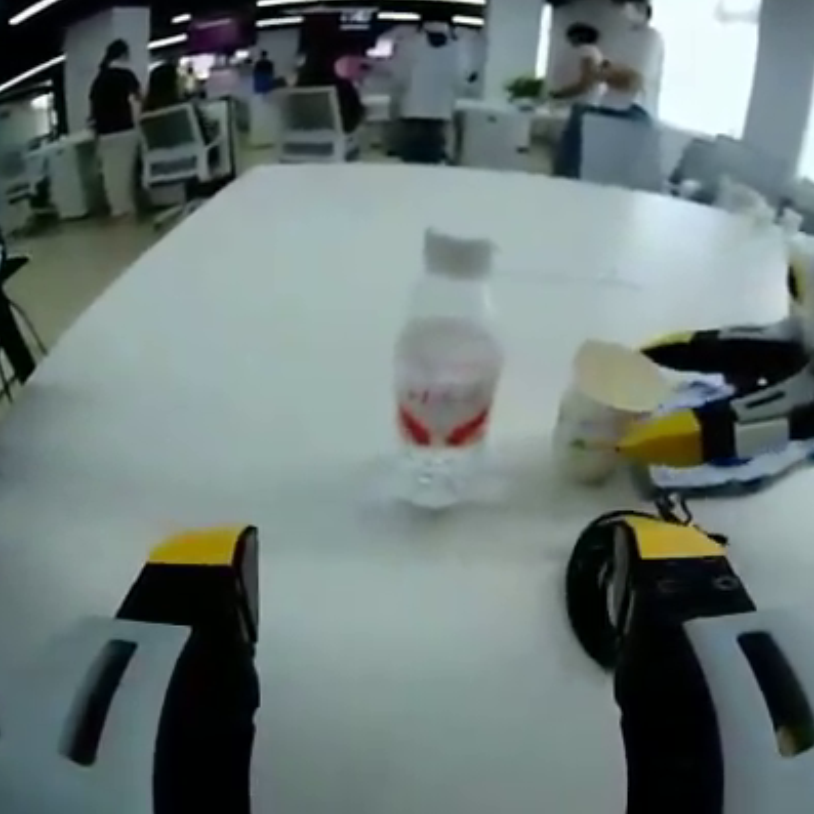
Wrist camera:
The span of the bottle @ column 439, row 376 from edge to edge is 5.3 cm.
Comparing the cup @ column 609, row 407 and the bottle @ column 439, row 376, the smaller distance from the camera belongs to the bottle.
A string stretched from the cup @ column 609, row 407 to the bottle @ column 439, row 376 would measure 11.4 cm.
